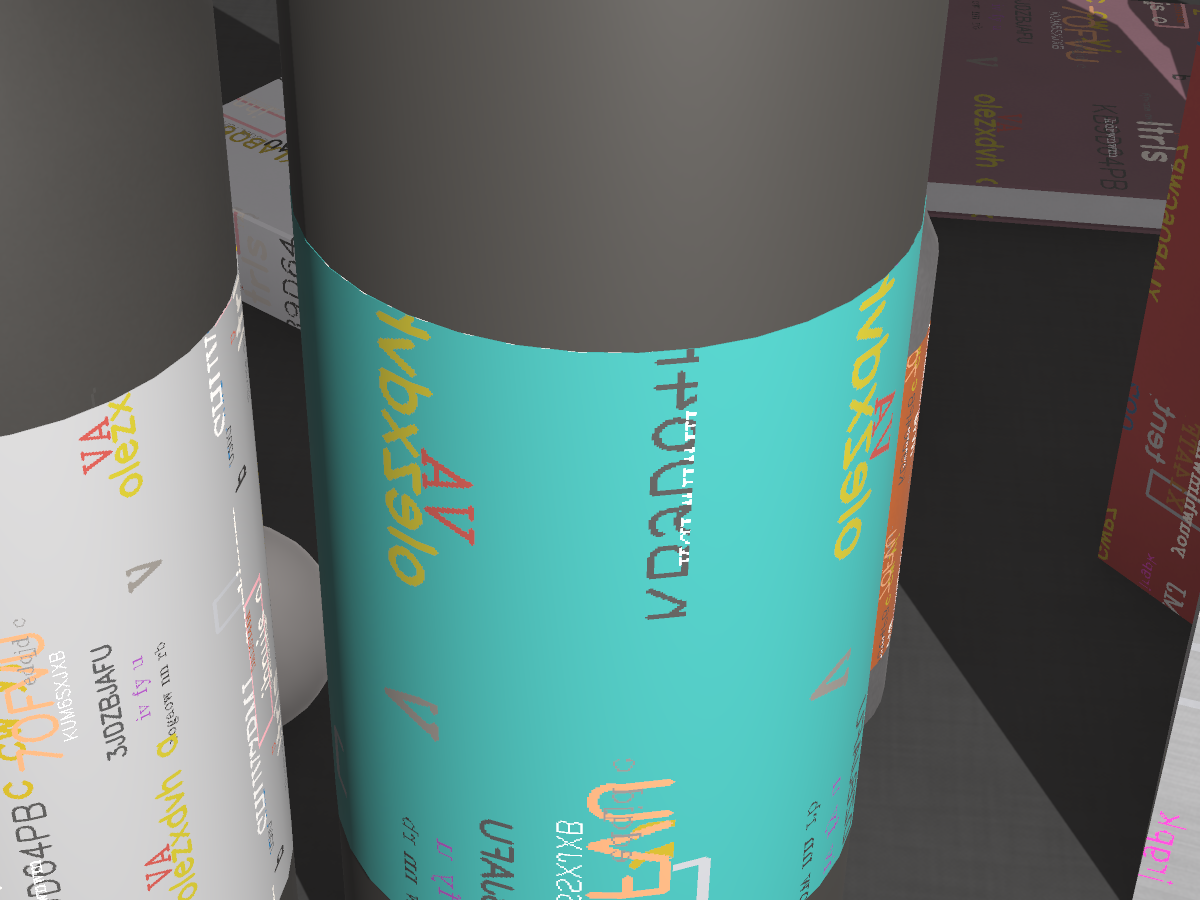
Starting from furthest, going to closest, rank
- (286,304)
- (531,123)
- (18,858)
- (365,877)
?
(286,304)
(365,877)
(18,858)
(531,123)

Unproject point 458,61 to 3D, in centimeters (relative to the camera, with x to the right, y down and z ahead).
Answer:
(-1.6, -4.4, 25.1)

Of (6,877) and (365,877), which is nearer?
(6,877)

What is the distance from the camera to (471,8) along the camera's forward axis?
246 mm

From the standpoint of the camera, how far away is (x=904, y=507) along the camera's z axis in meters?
0.42

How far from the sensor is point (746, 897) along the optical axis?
0.34m

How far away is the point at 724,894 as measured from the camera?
0.33m

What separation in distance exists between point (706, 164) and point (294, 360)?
0.989ft

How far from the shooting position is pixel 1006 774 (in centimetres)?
43.1

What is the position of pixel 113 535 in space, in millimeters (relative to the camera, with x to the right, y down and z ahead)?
(-62, 11, 279)

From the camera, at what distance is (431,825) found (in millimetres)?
330

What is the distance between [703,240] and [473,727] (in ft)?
0.29

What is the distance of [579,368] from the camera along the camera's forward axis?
27.2cm

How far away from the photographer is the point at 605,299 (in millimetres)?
266

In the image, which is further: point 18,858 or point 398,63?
point 18,858

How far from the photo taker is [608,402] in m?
0.28

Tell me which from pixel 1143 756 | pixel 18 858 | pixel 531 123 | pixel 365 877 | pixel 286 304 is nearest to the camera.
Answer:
pixel 531 123

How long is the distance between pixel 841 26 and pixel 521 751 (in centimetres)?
11.6

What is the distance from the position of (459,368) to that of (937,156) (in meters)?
0.36

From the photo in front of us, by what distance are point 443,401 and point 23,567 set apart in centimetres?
5.6

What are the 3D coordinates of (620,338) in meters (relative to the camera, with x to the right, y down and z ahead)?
(0.003, -0.014, 0.269)

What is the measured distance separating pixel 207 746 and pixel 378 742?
1.14 inches
